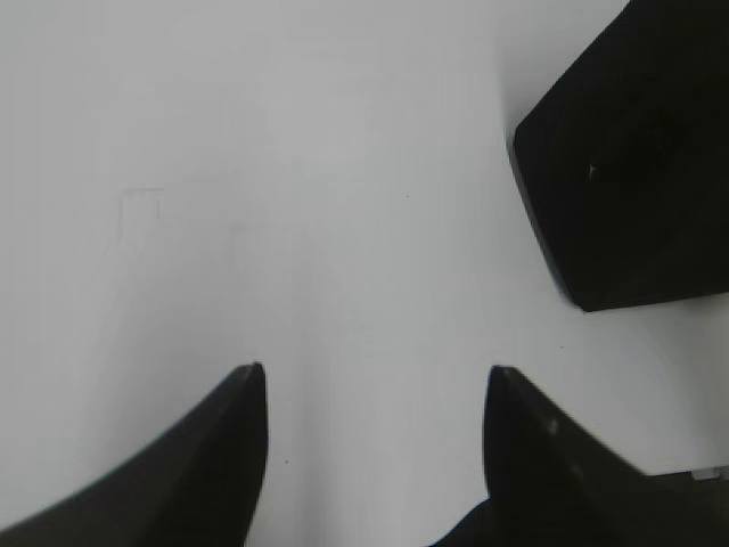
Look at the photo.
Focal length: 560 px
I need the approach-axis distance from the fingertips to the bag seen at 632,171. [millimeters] approximately 219mm
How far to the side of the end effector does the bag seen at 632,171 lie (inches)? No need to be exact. 6in to the right
